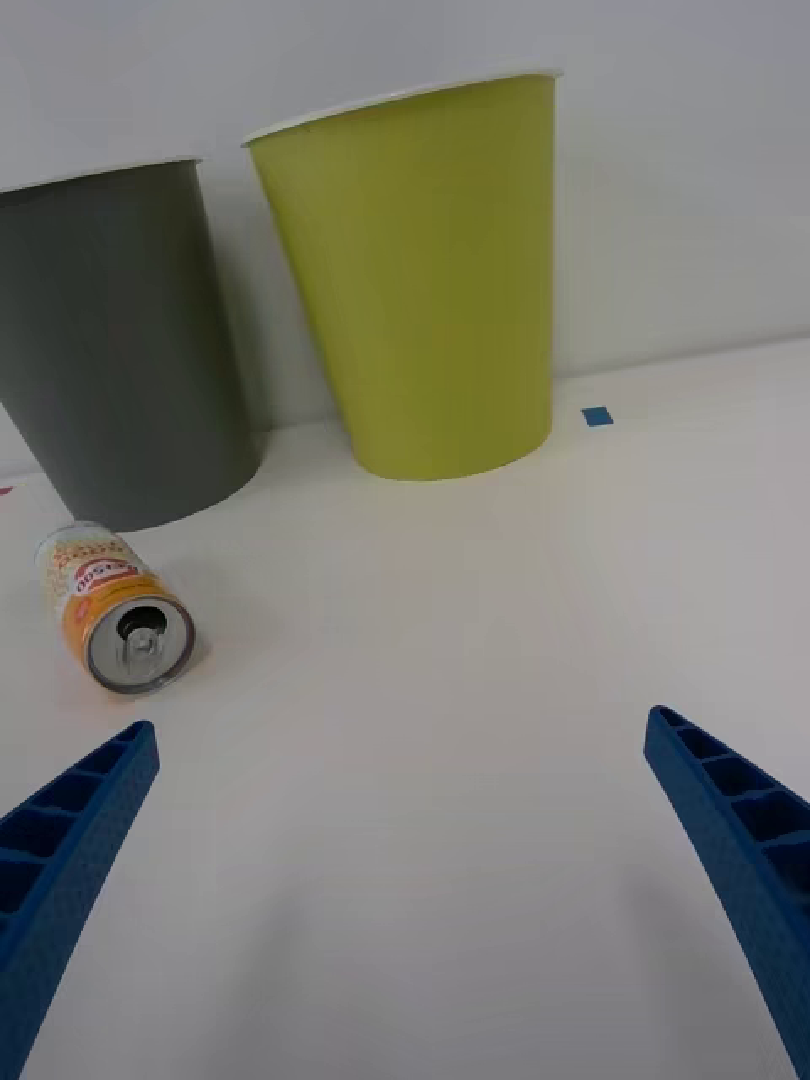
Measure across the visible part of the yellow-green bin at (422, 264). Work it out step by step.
True span ≈ 22.8 cm
Opposite edges: (398, 94), (488, 468)
Span in the image = √((488 - 398)² + (468 - 94)²) = 385 px
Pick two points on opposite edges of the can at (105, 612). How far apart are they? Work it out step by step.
True span ≈ 5.2 cm
Opposite edges: (70, 646), (149, 571)
Span in the image = √((149 - 70)² + (646 - 571)²) = 109 px
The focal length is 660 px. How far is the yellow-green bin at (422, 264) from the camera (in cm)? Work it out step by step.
Distance from the camera = focal length · true span / span in the image = 660 · 22.8 / 385 = 39.1 cm
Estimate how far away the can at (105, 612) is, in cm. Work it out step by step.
Distance from the camera = focal length · true span / span in the image = 660 · 5.2 / 109 = 31.5 cm
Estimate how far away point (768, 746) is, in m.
0.230
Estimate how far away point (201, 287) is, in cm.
45.6
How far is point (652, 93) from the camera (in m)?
0.494
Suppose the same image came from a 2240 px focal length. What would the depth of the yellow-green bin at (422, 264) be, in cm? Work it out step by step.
Distance from the camera = focal length · true span / span in the image = 2240 · 22.8 / 385 = 132.7 cm
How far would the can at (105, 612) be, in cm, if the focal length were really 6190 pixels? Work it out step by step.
Distance from the camera = focal length · true span / span in the image = 6190 · 5.2 / 109 = 295.3 cm
